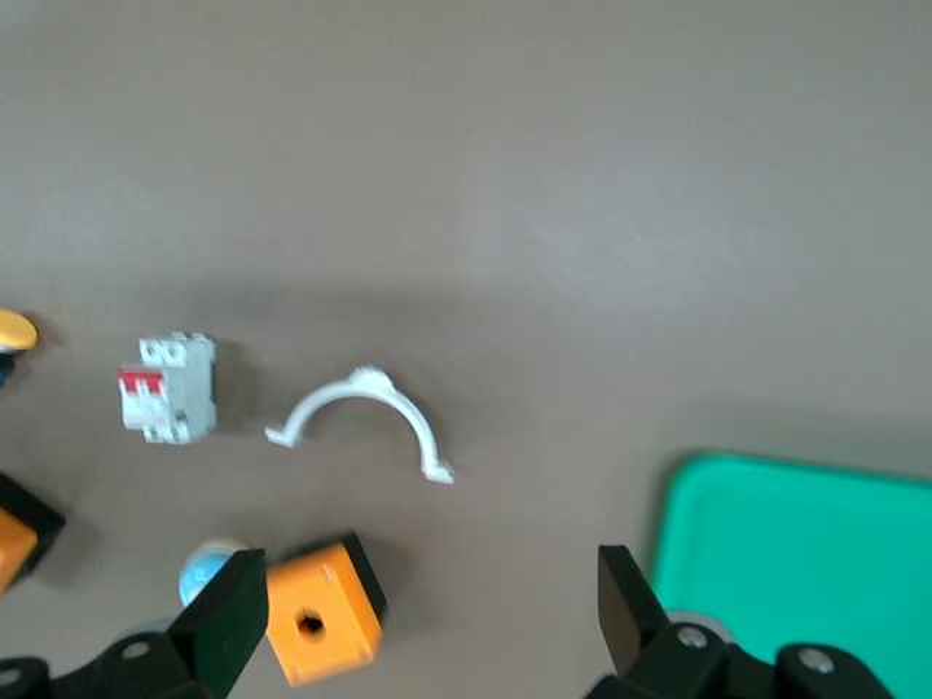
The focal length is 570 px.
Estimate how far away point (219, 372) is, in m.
0.465
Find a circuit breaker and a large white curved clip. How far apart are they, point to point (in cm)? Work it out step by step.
Circuit breaker: pixel (166, 392), depth ≈ 40.6 cm
Large white curved clip: pixel (367, 382), depth ≈ 44.2 cm
Difference in the image plane ≈ 14.0 cm
Depth difference = 44.2 - 40.6 = 3.6 cm
Distance = sqrt(difference in the image plane^2 + depth difference^2) = sqrt(14.0^2 + 3.6^2) = 14.5 cm
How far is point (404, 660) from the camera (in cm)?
48.9
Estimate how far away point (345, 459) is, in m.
0.467
